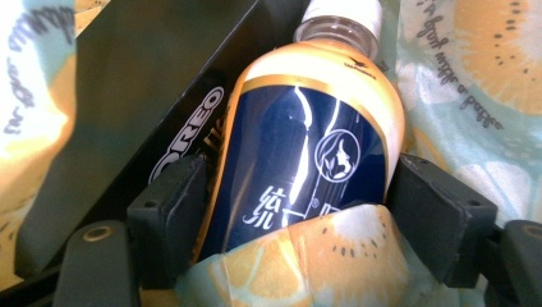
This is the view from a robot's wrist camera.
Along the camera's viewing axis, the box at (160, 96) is 11.3 centimetres out.
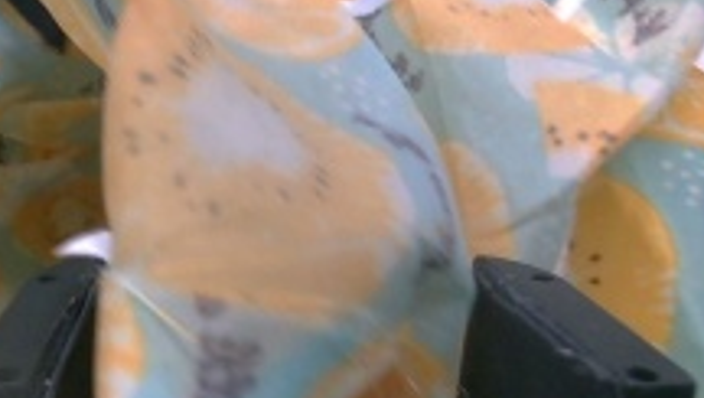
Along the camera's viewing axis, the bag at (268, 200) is 7.2 centimetres out.
